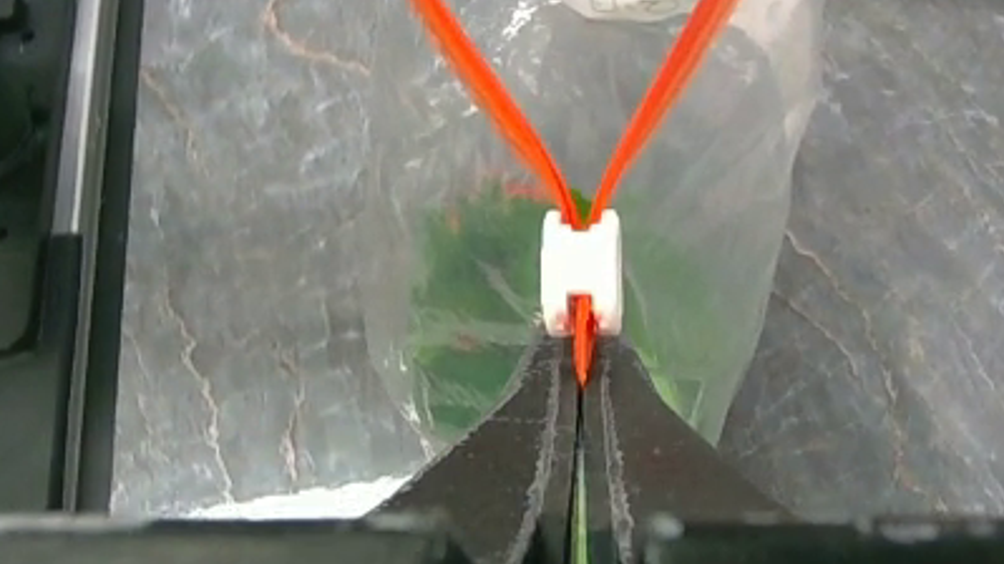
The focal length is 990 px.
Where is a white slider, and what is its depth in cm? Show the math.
Location: (582, 270)
Edge pixels: (538, 274), (621, 271)
Size in pixels = √((621 - 538)² + (274 - 271)²) = 83 px
Physical size ≈ 1.1 cm
Distance from the camera = focal length · physical size / size in pixels = 990 · 1.1 / 83 = 13.1 cm
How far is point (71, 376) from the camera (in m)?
0.376
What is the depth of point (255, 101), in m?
0.439
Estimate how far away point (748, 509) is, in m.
0.079
